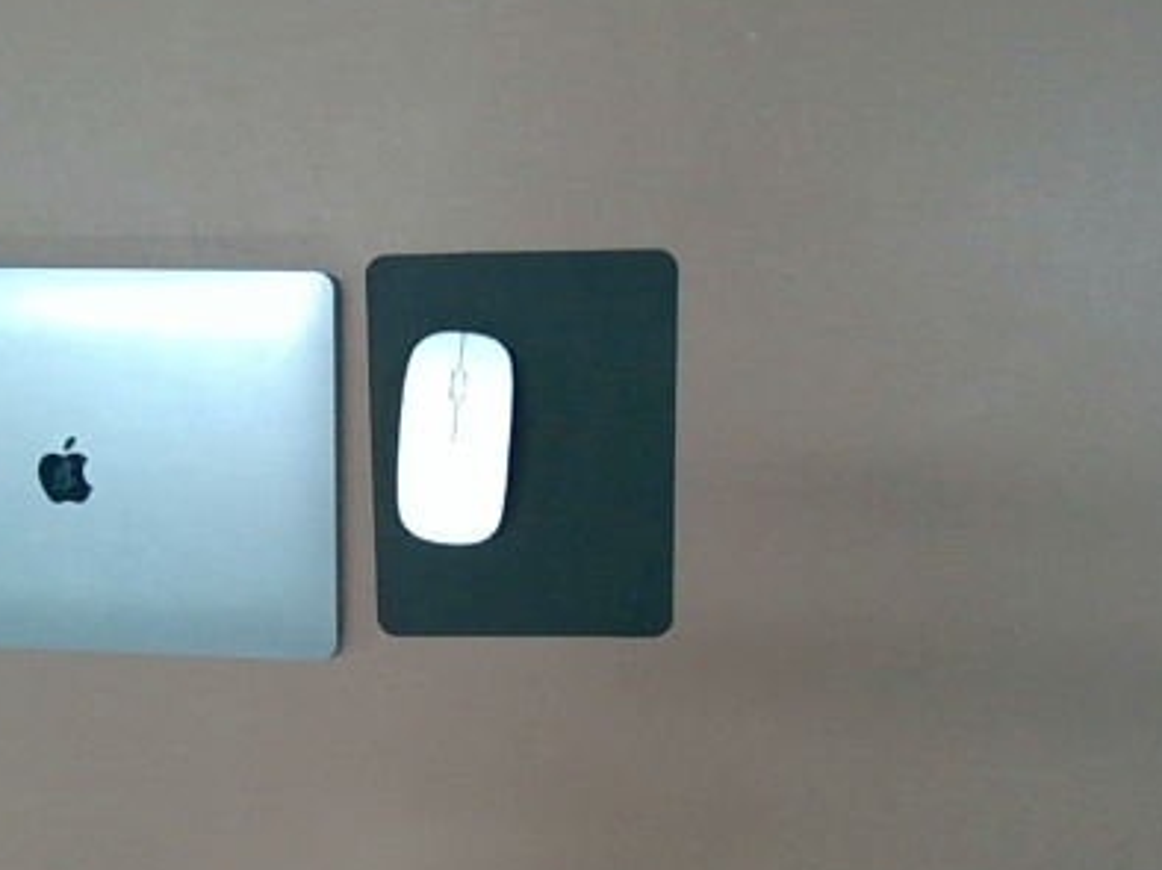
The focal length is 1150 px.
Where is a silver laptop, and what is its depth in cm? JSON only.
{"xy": [63, 461], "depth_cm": 63.0}
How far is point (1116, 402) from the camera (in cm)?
59.9
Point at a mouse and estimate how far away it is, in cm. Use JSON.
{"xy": [455, 402], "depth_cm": 60.5}
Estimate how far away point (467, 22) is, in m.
0.581
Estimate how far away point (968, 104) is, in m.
0.575
